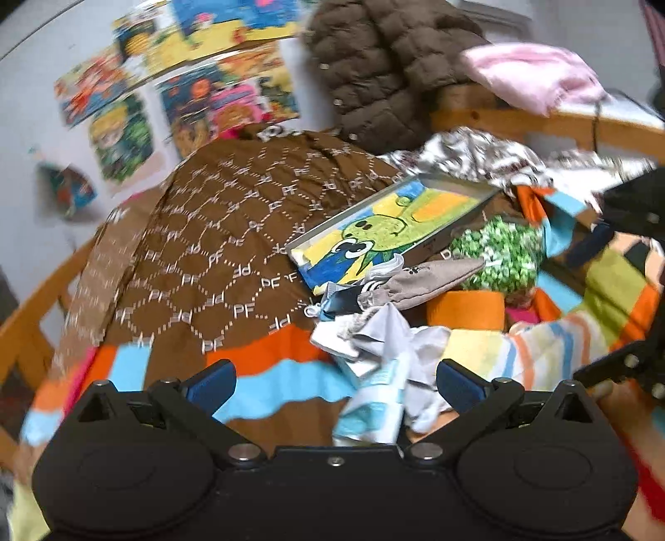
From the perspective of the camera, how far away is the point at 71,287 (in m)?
0.599

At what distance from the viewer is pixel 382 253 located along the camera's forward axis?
531 mm

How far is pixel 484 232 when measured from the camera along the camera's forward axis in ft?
1.317

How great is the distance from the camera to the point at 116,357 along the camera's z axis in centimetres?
31.5

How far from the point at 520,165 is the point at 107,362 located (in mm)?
796

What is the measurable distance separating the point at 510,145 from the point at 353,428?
682mm

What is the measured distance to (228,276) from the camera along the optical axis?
1.730 feet

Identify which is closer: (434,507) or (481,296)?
(434,507)

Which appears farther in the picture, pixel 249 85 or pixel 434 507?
pixel 249 85

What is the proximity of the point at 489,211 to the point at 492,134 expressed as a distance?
1.212 feet

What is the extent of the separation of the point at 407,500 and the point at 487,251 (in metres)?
0.393

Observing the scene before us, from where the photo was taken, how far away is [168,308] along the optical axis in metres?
0.426

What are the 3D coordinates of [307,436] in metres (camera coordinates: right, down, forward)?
(-0.026, 0.134, 0.260)

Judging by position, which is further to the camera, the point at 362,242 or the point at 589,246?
the point at 362,242

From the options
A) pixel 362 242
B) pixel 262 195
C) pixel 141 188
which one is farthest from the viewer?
pixel 141 188

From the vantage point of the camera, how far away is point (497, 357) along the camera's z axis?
0.256 metres

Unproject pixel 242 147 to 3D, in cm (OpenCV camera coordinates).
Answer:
(-27.3, -40.6, 81.1)

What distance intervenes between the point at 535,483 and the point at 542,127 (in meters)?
0.734

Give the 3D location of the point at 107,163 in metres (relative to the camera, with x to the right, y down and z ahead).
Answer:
(-0.908, -0.492, 0.916)

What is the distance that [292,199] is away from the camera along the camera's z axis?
0.707 metres

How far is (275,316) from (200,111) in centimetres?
102.5

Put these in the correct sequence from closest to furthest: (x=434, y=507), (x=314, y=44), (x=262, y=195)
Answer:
(x=434, y=507) → (x=262, y=195) → (x=314, y=44)

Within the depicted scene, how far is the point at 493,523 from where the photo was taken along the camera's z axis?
0.036 m
